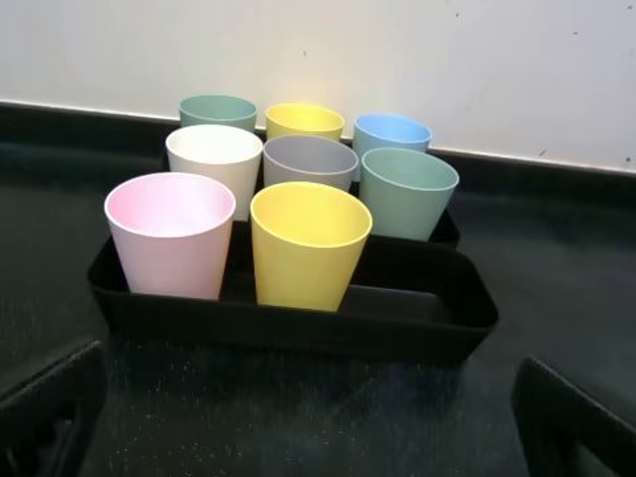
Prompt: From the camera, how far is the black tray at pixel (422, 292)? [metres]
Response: Depth: 0.351 metres.

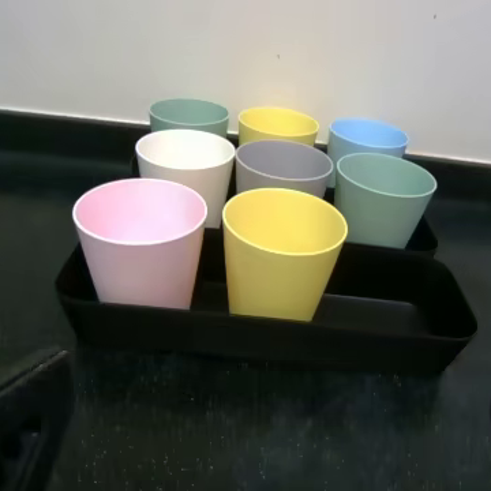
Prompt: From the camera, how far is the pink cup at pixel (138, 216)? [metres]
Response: Depth: 0.293 metres.

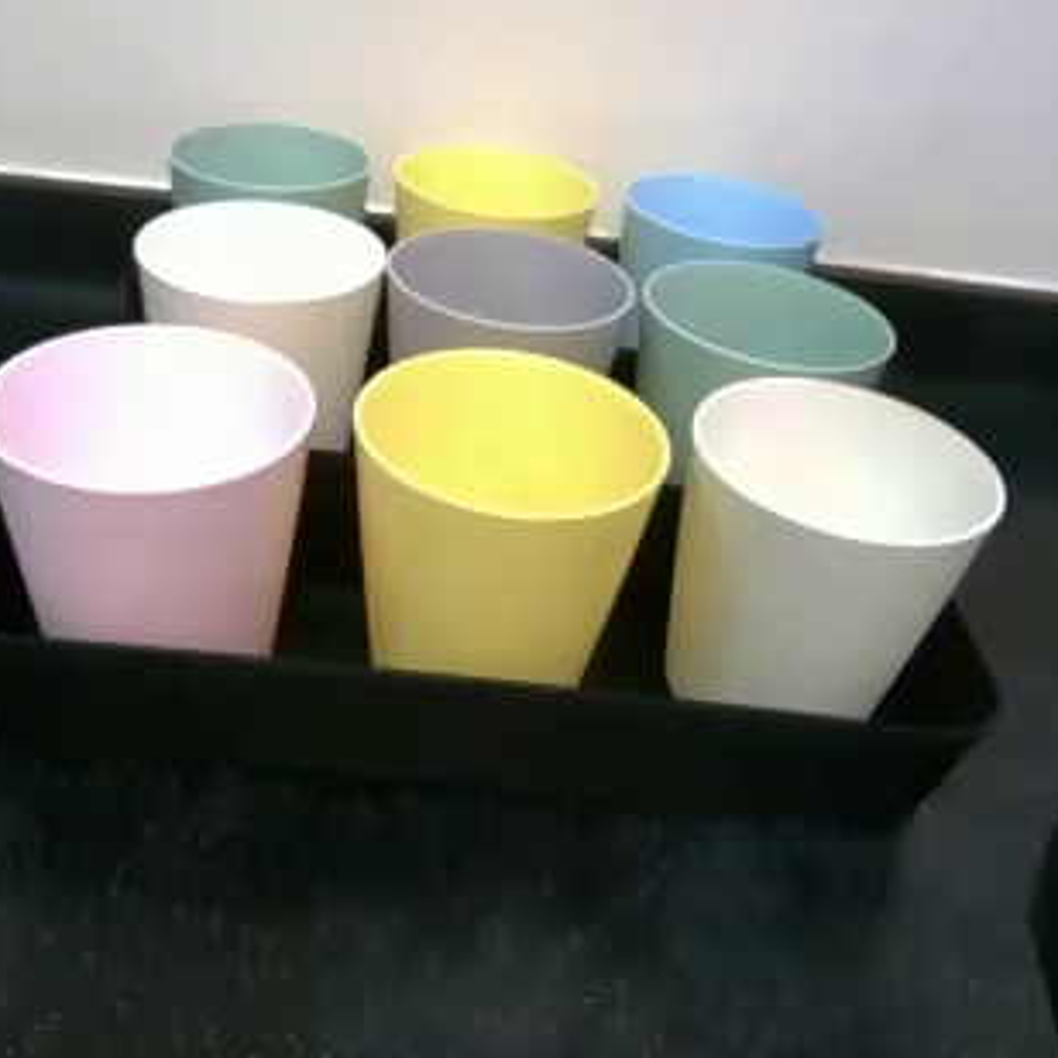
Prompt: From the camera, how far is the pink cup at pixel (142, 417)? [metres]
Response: Depth: 0.291 metres.

